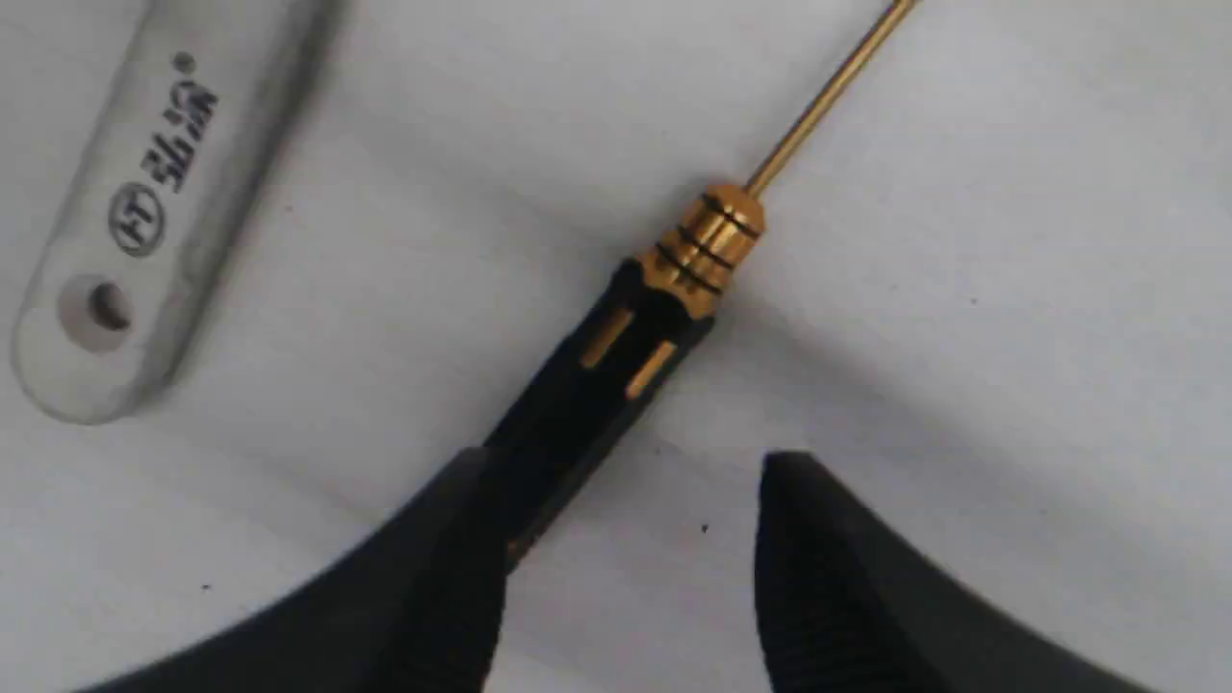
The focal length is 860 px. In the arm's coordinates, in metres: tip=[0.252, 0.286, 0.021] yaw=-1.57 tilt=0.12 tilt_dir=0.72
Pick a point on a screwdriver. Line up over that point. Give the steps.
Screwdriver: at (626, 355)
Where the gripper would land: (646, 416)
Error right in the picture ≈ -0.003 m
Error up in the picture ≈ 0.016 m
Picture right, in the arm's axes = (cos(yaw), sin(yaw)) = (cos(-1.57), sin(-1.57)) = (0.001, -1.000)
Picture up, in the arm's axes = (-sin(yaw), cos(yaw)) = (1.000, 0.001)
Move = error right * picture right + error up * picture up = -0.003 * (0.001, -1.000) + 0.016 * (1.000, 0.001) = (0.016, 0.003) m
Goal = tip + move = (0.252, 0.286) + (0.016, 0.003) = (0.268, 0.289) m
Length of the move = sqrt(0.016^2 + 0.003^2) = 0.016 m
Already lined up (within 0.02 m)? 0.016 < 0.02, so yes
